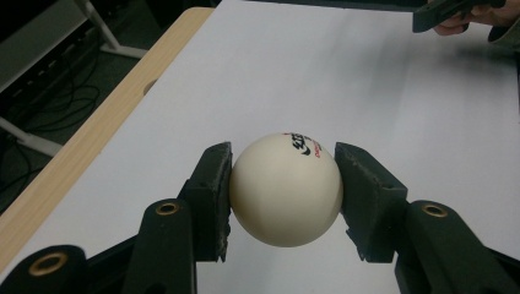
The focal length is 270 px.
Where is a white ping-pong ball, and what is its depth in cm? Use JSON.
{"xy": [286, 185], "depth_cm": 6.9}
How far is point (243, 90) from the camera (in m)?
0.408
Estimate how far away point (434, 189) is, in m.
0.283
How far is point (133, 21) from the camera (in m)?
1.961
